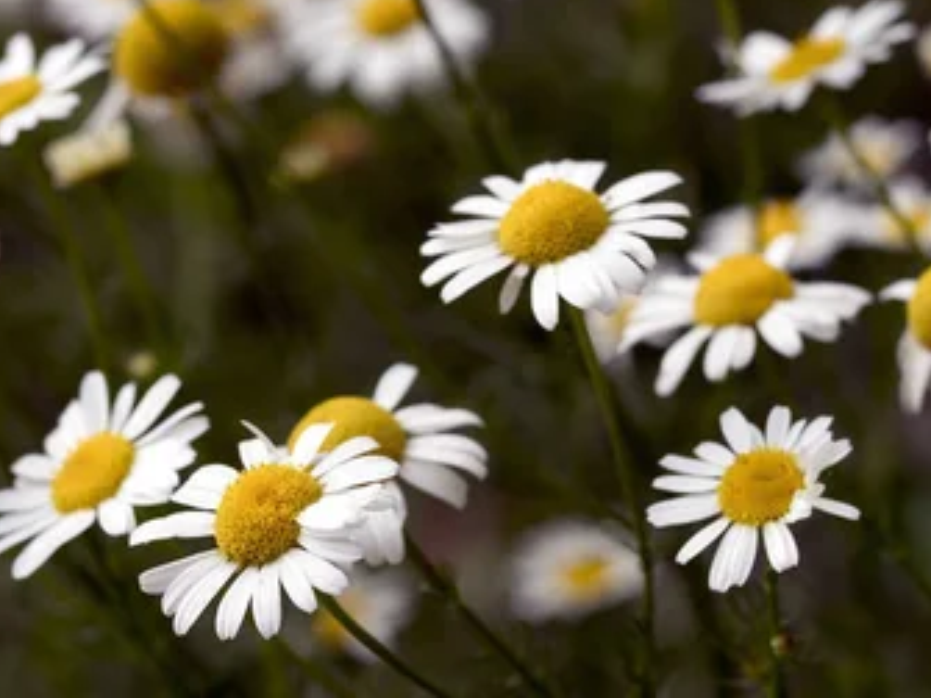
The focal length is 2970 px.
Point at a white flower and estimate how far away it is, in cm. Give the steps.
Pixel: (554, 237)
Endpoints: (426, 257), (687, 215)
Apparent size = sqrt((687 - 426)^2 + (257 - 215)^2) = 264 px
Actual size ≈ 2.2 cm
Depth = focal length * actual size / apparent size = 2970 * 2.2 / 264 = 24.8 cm
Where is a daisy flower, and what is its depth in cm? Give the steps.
Pixel: (268, 532)
Endpoints: (162, 599), (384, 457)
Apparent size = sqrt((384 - 162)^2 + (599 - 457)^2) = 264 px
Actual size ≈ 2.1 cm
Depth = focal length * actual size / apparent size = 2970 * 2.1 / 264 = 23.6 cm
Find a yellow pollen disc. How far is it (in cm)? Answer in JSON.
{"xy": [551, 223], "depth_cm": 25.0}
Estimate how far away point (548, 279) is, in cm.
24.8
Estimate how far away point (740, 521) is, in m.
0.243
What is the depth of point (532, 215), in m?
0.251
